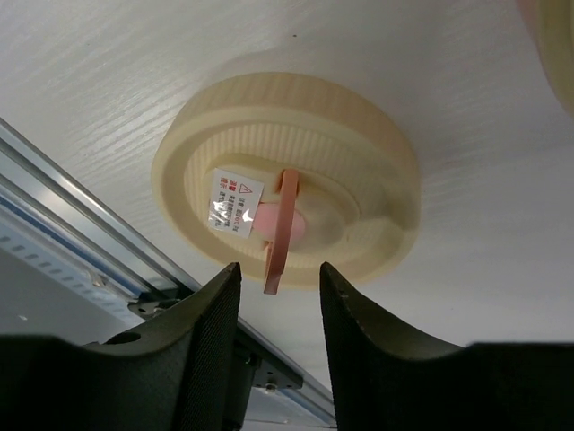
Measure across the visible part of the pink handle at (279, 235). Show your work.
Physical size ≈ 5.1 cm
Edge pixels: (268, 294), (293, 170)
Apparent size = sqrt((293 - 268)^2 + (294 - 170)^2) = 126 px
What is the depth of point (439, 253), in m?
0.178
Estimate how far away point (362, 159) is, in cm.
12.3
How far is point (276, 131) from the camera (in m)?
0.122
